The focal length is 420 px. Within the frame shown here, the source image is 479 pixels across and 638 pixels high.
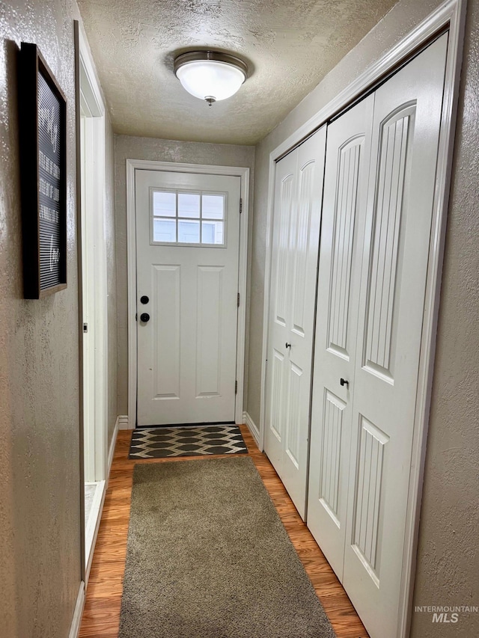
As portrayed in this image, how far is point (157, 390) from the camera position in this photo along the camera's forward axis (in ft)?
11.3

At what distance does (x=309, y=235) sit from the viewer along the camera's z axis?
2.21m

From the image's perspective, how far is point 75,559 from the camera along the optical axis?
155cm

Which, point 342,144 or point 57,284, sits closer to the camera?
point 57,284

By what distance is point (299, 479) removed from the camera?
7.67 ft

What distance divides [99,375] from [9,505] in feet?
5.31

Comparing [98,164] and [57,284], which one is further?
[98,164]

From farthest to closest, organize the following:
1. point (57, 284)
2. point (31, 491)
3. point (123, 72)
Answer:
point (123, 72) > point (57, 284) > point (31, 491)

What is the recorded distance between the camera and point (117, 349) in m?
3.30

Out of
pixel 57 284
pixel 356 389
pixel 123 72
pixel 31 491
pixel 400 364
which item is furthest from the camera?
pixel 123 72

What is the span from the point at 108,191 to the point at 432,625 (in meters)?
2.67

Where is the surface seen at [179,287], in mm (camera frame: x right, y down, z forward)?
(-487, -254, 3395)

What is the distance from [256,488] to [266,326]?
1067mm

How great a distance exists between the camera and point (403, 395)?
1.34 metres

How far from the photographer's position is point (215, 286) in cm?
346

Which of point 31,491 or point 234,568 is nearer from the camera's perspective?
point 31,491

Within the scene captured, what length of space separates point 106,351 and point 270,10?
1902 mm

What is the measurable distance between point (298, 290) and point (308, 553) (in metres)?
1.34

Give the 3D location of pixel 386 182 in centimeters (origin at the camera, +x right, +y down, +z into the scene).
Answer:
(52, -48, 149)

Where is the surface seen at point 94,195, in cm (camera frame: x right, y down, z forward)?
(-79, -67, 229)

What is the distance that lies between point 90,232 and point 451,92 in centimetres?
180

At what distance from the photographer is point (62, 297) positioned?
1.30 metres

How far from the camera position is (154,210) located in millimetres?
3283
